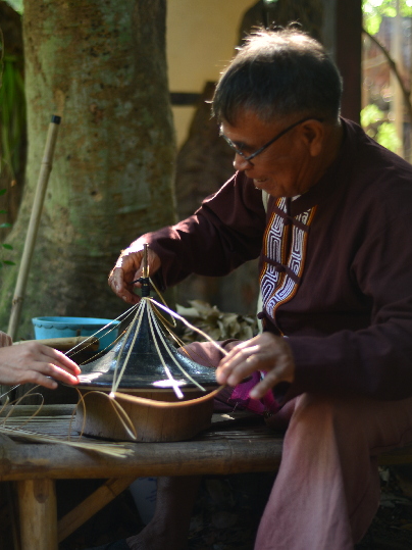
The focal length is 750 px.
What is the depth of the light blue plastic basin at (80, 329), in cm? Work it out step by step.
Endpoints: (33, 328), (118, 335)
True size ≈ 35.3 cm
Size in pixels = √((118 − 33)² + (335 − 328)²) = 85 px
Distance from the camera = focal length × true size / size in pixels = 750 × 35.3 / 85 = 311.5 cm
